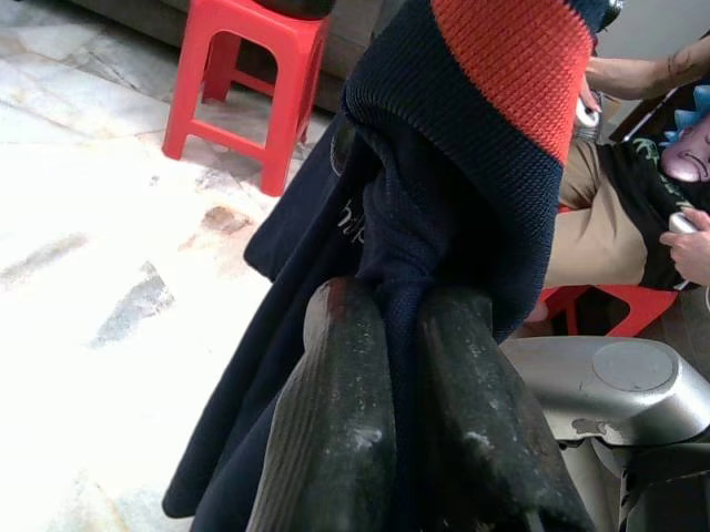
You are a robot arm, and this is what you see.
### Verify: the surface at 60,197 has smaller depth from the camera than the surface at 193,191.
yep

### Tell me how far into the scene the surface at 535,121 sits, measured from the camera. [centimeters]
~7.0 centimeters

### Work out how far the surface at 193,191 is from the surface at 543,26. [centimeters]
~120.8 centimeters

### Work out how far the surface at 381,284 is from the surface at 535,121. [centimeters]
~3.8 centimeters

### Quick check: how far is the surface at 60,197 from the surface at 18,144, in centimeters?
~18.5 centimeters

